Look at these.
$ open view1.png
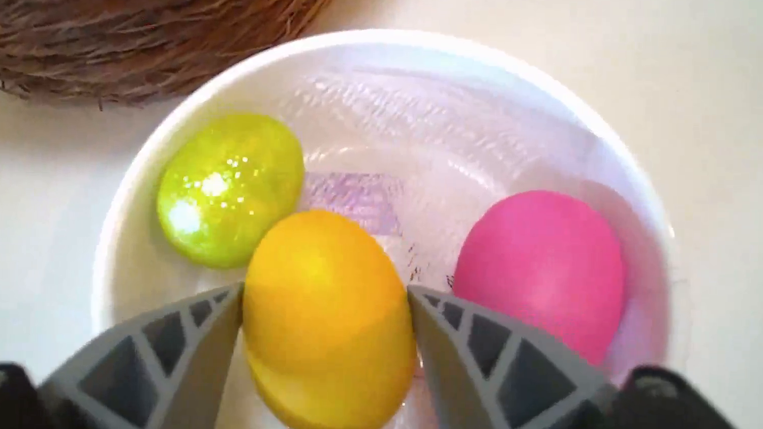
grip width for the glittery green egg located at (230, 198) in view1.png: 4 centimetres.
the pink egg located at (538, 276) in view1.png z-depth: 11 centimetres.
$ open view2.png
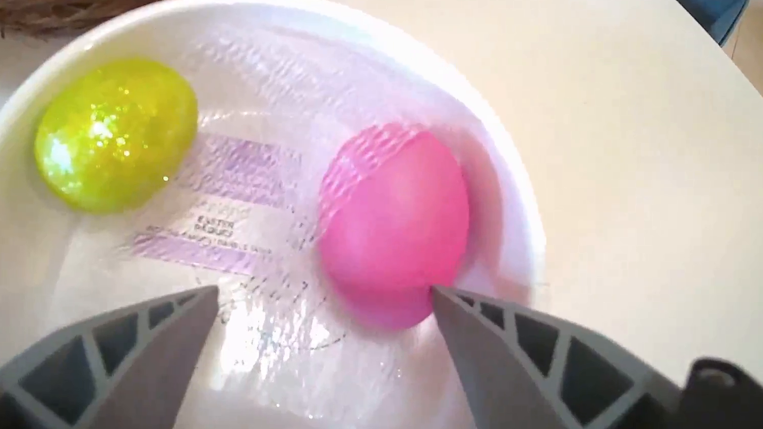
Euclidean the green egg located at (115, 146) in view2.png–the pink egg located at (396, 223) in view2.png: 7 centimetres.
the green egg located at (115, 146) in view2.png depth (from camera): 12 centimetres.
